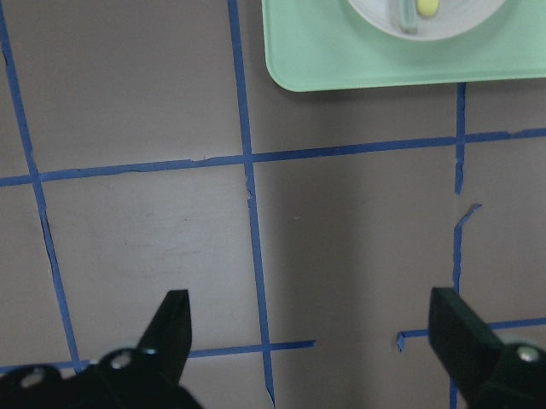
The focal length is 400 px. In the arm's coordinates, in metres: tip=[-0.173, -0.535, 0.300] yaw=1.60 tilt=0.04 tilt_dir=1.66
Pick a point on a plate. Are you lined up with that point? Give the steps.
Plate: at (457, 16)
Spot straight below the gripper: (284, 183)
Gap right in the picture: about 0.184 m
Gap up in the picture: about 0.174 m
Picture right, in the arm's axes = (cos(yaw), sin(yaw)) = (cos(1.60), sin(1.60)) = (-0.029, 1.000)
Picture up, in the arm's axes = (-sin(yaw), cos(yaw)) = (-1.000, -0.029)
Move = gap right * picture right + gap up * picture up = 0.184 * (-0.029, 1.000) + 0.174 * (-1.000, -0.029) = (-0.179, 0.179) m
New position = tip + move = (-0.173, -0.535) + (-0.179, 0.179) = (-0.352, -0.356) m
Length of the move = sqrt((-0.179)^2 + 0.179^2) = 0.253 m
Lined up (within 0.02 m)? 0.253 >= 0.02, so no
